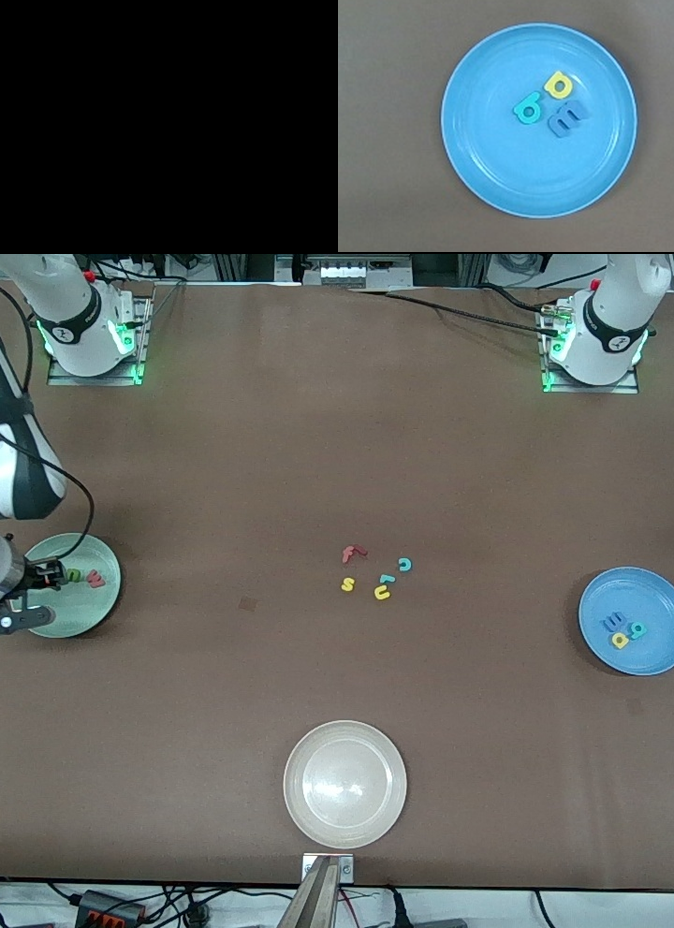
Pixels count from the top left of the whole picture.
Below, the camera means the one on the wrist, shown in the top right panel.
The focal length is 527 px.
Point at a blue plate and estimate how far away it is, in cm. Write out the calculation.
Location: (491, 171)
Edge pixels: (440, 120), (638, 120)
Apparent span = 638 - 440 = 198 px
Real span ~ 20.0 cm
Distance from the camera = focal length * real span / apparent span = 527 * 20.0 / 198 = 53.2 cm
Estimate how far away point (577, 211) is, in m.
0.571
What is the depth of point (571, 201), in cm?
55.3
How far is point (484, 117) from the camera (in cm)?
55.0
